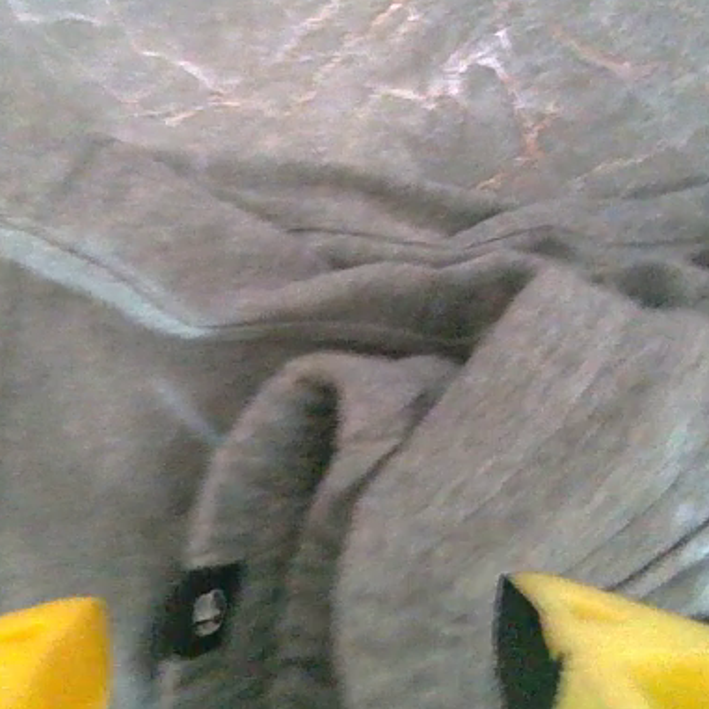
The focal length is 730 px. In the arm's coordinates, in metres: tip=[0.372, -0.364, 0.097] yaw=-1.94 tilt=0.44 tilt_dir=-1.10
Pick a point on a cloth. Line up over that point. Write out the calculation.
Cloth: pixel (380, 395)
Going straight down, the gripper lands at: (214, 473)
Offset right in the image ≈ 0.027 m
Offset up in the image ≈ 0.020 m
Image right, in the arm's axes = (cos(yaw), sin(yaw)) = (cos(-1.94), sin(-1.94)) = (-0.361, -0.933)
Image up, in the arm's axes = (-sin(yaw), cos(yaw)) = (0.933, -0.361)
Move = offset right * image right + offset up * image up = 0.027 * (-0.361, -0.933) + 0.020 * (0.933, -0.361) = (0.009, -0.032) m
New position = tip + move = (0.372, -0.364) + (0.009, -0.032) = (0.381, -0.396) m
Length of the move = sqrt(0.009^2 + (-0.032)^2) = 0.033 m
Already lined up (within 0.02 m)? 0.033 >= 0.02, so no
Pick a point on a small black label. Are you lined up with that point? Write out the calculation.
Small black label: pixel (201, 601)
Going straight down, the gripper lands at: (214, 473)
Offset right in the image ≈ -0.007 m
Offset up in the image ≈ -0.015 m
Image right, in the arm's axes = (cos(yaw), sin(yaw)) = (cos(-1.94), sin(-1.94)) = (-0.361, -0.933)
Image up, in the arm's axes = (-sin(yaw), cos(yaw)) = (0.933, -0.361)
Move = offset right * image right + offset up * image up = -0.007 * (-0.361, -0.933) + (-0.015) * (0.933, -0.361) = (-0.011, 0.012) m
New position = tip + move = (0.372, -0.364) + (-0.011, 0.012) = (0.361, -0.352) m
Length of the move = sqrt((-0.011)^2 + 0.012^2) = 0.016 m
Lined up (within 0.02 m)? 0.016 < 0.02, so yes
